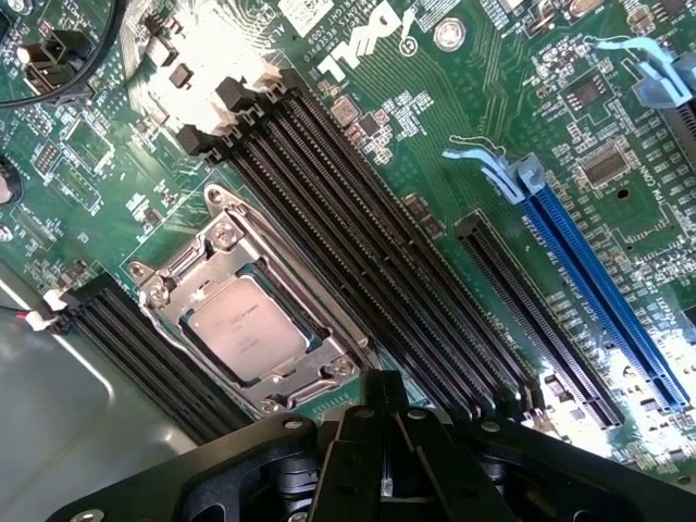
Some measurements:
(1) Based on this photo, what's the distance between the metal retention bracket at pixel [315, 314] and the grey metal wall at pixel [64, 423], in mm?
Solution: Estimated: 132 mm.
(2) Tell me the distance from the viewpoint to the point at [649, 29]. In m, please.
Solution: Maybe 0.106 m.
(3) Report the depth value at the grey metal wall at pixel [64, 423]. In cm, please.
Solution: 19.4 cm from the camera.
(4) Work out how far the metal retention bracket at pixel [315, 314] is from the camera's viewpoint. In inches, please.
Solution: Somewhere near 6.5 in.
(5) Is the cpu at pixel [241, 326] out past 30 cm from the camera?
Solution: nope
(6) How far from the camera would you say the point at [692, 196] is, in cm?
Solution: I'd say 12.1 cm.
